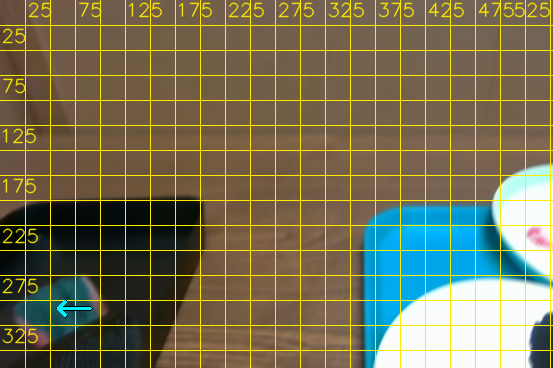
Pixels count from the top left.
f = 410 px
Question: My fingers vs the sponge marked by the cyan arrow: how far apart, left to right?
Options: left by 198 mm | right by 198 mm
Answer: left by 198 mm

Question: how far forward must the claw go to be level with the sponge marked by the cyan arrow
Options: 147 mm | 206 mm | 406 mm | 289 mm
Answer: 147 mm

